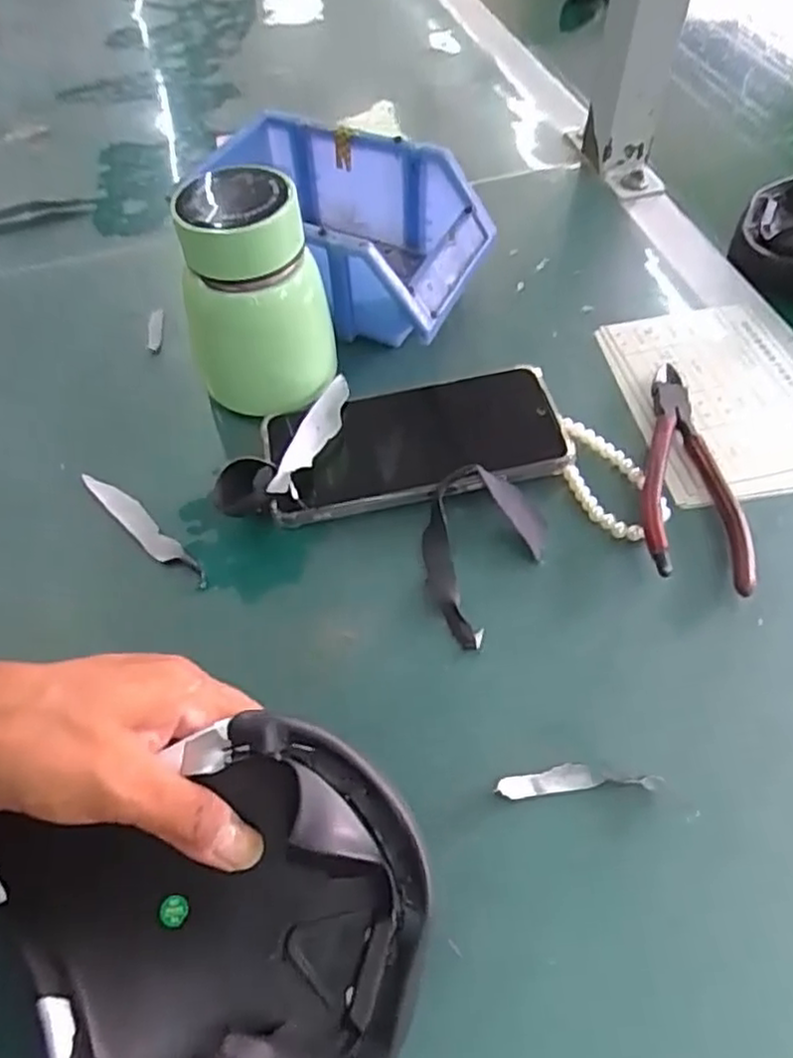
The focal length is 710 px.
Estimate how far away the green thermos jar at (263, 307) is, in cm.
40.5
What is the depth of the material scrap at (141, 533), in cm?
38.7
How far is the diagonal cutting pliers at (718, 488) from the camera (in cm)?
39.4
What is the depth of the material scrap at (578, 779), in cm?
30.5
